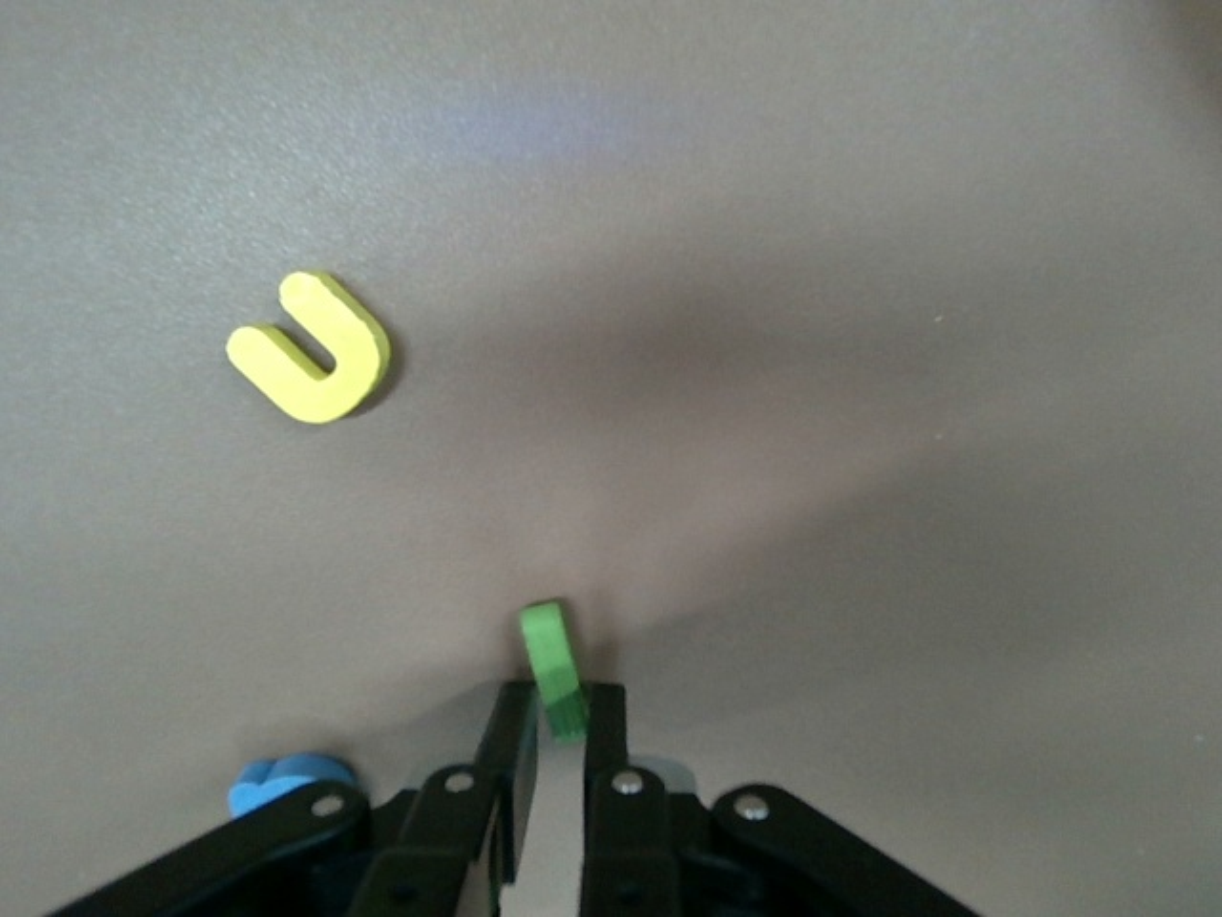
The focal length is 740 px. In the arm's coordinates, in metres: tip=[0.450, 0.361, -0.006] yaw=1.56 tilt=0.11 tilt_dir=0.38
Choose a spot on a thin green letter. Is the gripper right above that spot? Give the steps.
Thin green letter: at (556, 669)
Where the gripper would land: (567, 730)
Offset right in the picture ≈ -0.002 m
Offset up in the picture ≈ 0.018 m
Picture right, in the arm's axes = (cos(yaw), sin(yaw)) = (cos(1.56), sin(1.56)) = (0.011, 1.000)
Picture up, in the arm's axes = (-sin(yaw), cos(yaw)) = (-1.000, 0.011)
Move = offset right · picture right + offset up · picture up = -0.002 · (0.011, 1.000) + 0.018 · (-1.000, 0.011) = (-0.018, -0.002) m
Target = tip + move = (0.450, 0.361) + (-0.018, -0.002) = (0.432, 0.359) m
Distance to move = √((-0.018)² + (-0.002)²) = 0.018 m
Lined up (within 0.02 m)? 0.018 < 0.02, so yes
